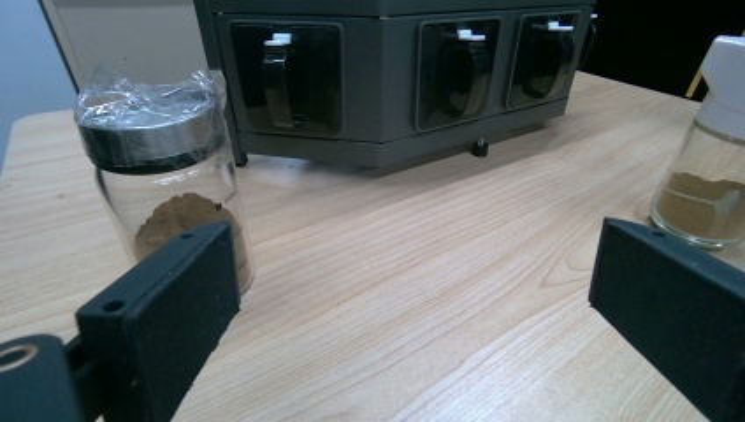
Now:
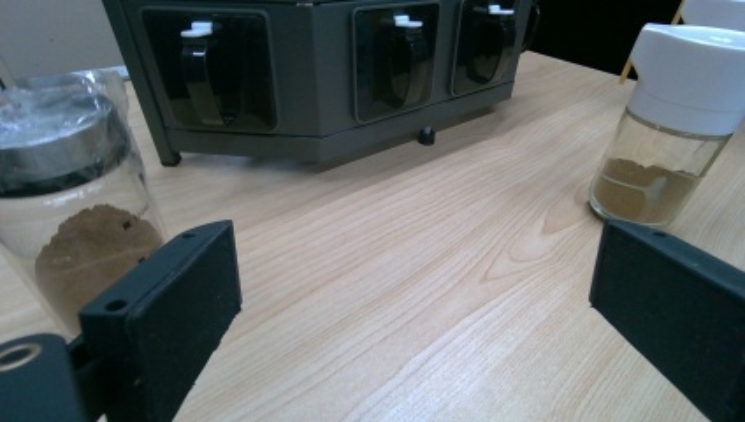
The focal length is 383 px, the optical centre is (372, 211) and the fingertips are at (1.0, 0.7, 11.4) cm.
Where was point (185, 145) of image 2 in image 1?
[254, 146]
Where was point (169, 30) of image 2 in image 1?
[254, 39]
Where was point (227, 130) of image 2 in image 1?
[294, 134]
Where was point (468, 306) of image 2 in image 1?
[527, 309]
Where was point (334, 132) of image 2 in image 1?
[395, 139]
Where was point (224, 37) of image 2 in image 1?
[299, 48]
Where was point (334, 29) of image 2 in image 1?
[402, 40]
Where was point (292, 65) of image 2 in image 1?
[360, 74]
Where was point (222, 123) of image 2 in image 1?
[292, 126]
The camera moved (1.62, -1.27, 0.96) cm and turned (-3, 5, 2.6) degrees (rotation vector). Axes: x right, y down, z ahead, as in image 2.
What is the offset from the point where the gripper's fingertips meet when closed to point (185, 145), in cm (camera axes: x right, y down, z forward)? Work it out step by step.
Match in image 1: (254, 146)
Lens distortion: small
Corrected for the turn = (254, 146) rotated by (3, -5, -2.6) degrees = (211, 129)
Disparity in x = 211 - 185 = 26 px
Pixels from centre = 211 - 372 = -161 px
Depth = (focal length * move right - pixels from centre * move ahead) / disparity = (383 * 1.62 - (-161) * 0.96) / 26 = (620.46 - (-154.56)) / 26 = 775.02 / 26 = 29.8 cm
Right of the camera: about -14.7 cm
Down from the camera: about -5.2 cm
From the fingertips = (right, down, depth) - fingertips = (-14.7, -5.2, 29.8) - (1.0, 0.7, 11.4) = (-15.7, -5.9, 18.4) cm
Would the fingertips close on that exact spot? no
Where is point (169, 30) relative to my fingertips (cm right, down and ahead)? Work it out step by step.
Match in image 1: (254, 39)
Lens distortion: small
Corrected for the turn = (254, 39) rotated by (3, -5, -2.6) degrees = (204, 15)
Disparity in x = 204 - 169 = 35 px
Pixels from centre = 204 - 372 = -168 px
Depth = (focal length * move right - pixels from centre * move ahead) / disparity = (383 * 1.62 - (-168) * 0.96) / 35 = (620.46 - (-161.28)) / 35 = 781.74 / 35 = 22.3 cm
Right of the camera: about -12.0 cm
Down from the camera: about -10.6 cm
From the fingertips = (right, down, depth) - fingertips = (-12.0, -10.6, 22.3) - (1.0, 0.7, 11.4) = (-13.0, -11.3, 10.9) cm
Would the fingertips close on that exact spot? no
